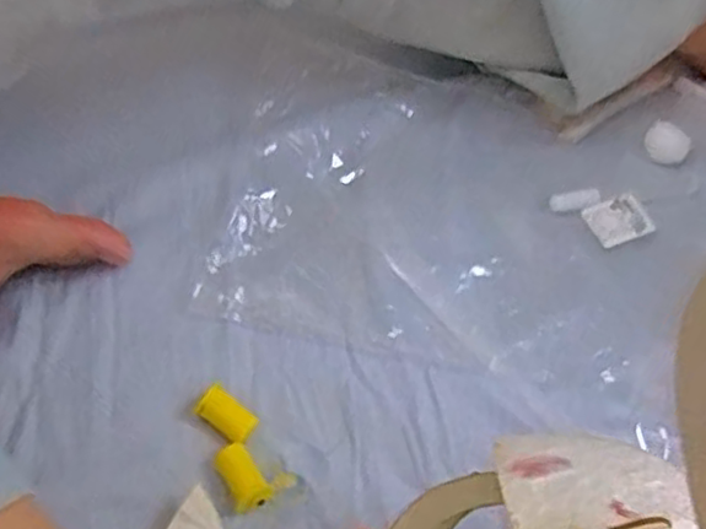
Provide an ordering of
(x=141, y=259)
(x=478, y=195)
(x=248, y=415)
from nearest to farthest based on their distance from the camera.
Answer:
(x=248, y=415), (x=141, y=259), (x=478, y=195)

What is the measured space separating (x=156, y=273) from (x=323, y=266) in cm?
10.1

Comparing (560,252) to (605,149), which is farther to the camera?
(605,149)

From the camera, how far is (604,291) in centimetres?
49.0

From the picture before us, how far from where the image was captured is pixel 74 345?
445 millimetres

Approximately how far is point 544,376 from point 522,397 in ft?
0.063

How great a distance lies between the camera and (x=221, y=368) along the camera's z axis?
43.9 cm

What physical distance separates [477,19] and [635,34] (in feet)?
0.332

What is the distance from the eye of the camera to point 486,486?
0.334 metres

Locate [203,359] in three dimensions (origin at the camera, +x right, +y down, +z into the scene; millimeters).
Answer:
(-85, 54, 442)

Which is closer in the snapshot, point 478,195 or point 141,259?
point 141,259

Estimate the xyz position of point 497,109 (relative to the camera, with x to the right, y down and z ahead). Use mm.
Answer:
(102, -109, 566)

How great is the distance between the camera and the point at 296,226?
0.488 meters

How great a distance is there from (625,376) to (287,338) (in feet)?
0.626

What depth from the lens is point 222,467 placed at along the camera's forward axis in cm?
40.0

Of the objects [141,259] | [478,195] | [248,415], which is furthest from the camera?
[478,195]

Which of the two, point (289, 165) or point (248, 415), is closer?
point (248, 415)

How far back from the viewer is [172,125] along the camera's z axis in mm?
533

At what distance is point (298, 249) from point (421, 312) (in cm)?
8.3

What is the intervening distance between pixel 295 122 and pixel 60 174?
0.527 feet

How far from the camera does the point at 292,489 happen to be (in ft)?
1.336

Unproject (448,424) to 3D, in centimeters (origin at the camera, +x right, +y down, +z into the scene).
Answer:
(5.3, 8.8, 43.9)

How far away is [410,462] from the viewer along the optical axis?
425mm
